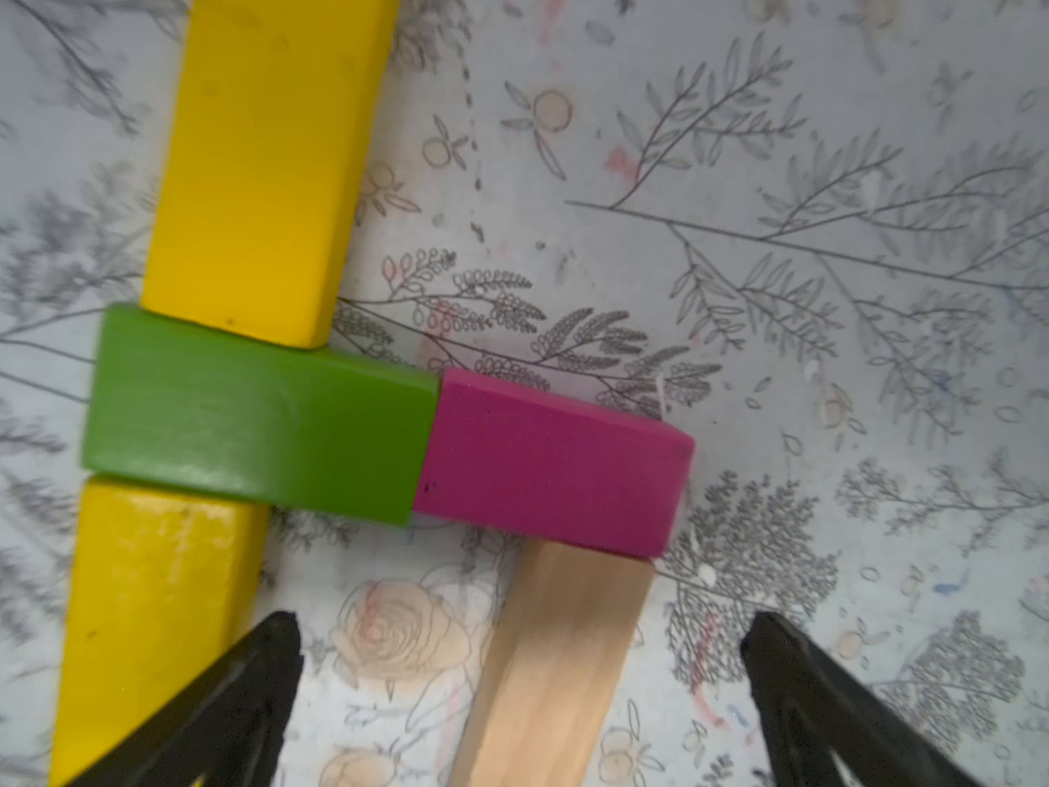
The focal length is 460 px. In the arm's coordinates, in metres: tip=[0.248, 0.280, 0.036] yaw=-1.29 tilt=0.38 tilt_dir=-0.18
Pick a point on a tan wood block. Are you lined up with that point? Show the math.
Tan wood block: pixel (557, 662)
Spot straight below the gripper: (515, 593)
Gap right in the picture ≈ 0.011 m
Gap up in the picture ≈ -0.018 m
Picture right, in the arm's axes = (cos(yaw), sin(yaw)) = (cos(-1.29), sin(-1.29)) = (0.277, -0.961)
Picture up, in the arm's axes = (-sin(yaw), cos(yaw)) = (0.961, 0.277)
Move = gap right · picture right + gap up · picture up = 0.011 · (0.277, -0.961) + (-0.018) · (0.961, 0.277) = (-0.014, -0.016) m
Goal = tip + move = (0.248, 0.280) + (-0.014, -0.016) = (0.234, 0.264) m
Distance to move = √((-0.014)² + (-0.016)²) = 0.021 m
Lined up (within 0.02 m)? 0.021 ≥ 0.02, so no
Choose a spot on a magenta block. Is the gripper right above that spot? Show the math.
Magenta block: pixel (557, 462)
Spot straight below the gripper: (515, 593)
Gap right in the picture ≈ 0.009 m
Gap up in the picture ≈ 0.031 m
Picture right, in the arm's axes = (cos(yaw), sin(yaw)) = (cos(-1.29), sin(-1.29)) = (0.277, -0.961)
Picture up, in the arm's axes = (-sin(yaw), cos(yaw)) = (0.961, 0.277)
Move = gap right · picture right + gap up · picture up = 0.009 · (0.277, -0.961) + 0.031 · (0.961, 0.277) = (0.032, 0.000) m
Goal = tip + move = (0.248, 0.280) + (0.032, 0.000) = (0.280, 0.280) m
Distance to move = √(0.032² + 0.000²) = 0.032 m
Lined up (within 0.02 m)? 0.032 ≥ 0.02, so no
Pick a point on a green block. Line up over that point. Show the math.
Green block: pixel (255, 411)
Spot straight below the gripper: (515, 593)
Gap right in the picture ≈ -0.052 m
Gap up in the picture ≈ 0.044 m
Picture right, in the arm's axes = (cos(yaw), sin(yaw)) = (cos(-1.29), sin(-1.29)) = (0.277, -0.961)
Picture up, in the arm's axes = (-sin(yaw), cos(yaw)) = (0.961, 0.277)
Move = gap right · picture right + gap up · picture up = -0.052 · (0.277, -0.961) + 0.044 · (0.961, 0.277) = (0.028, 0.062) m
Goal = tip + move = (0.248, 0.280) + (0.028, 0.062) = (0.276, 0.342) m
Distance to move = √(0.028² + 0.062²) = 0.068 m
Lined up before the move (within 0.02 m)? 0.068 ≥ 0.02, so no
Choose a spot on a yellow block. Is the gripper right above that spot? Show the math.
Yellow block: pixel (268, 153)
Spot straight below the gripper: (515, 593)
Gap right in the picture ≈ -0.046 m
Gap up in the picture ≈ 0.087 m
Picture right, in the arm's axes = (cos(yaw), sin(yaw)) = (cos(-1.29), sin(-1.29)) = (0.277, -0.961)
Picture up, in the arm's axes = (-sin(yaw), cos(yaw)) = (0.961, 0.277)
Move = gap right · picture right + gap up · picture up = -0.046 · (0.277, -0.961) + 0.087 · (0.961, 0.277) = (0.071, 0.068) m
Goal = tip + move = (0.248, 0.280) + (0.071, 0.068) = (0.319, 0.348) m
Distance to move = √(0.071² + 0.068²) = 0.098 m
Lined up (within 0.02 m)? 0.098 ≥ 0.02, so no
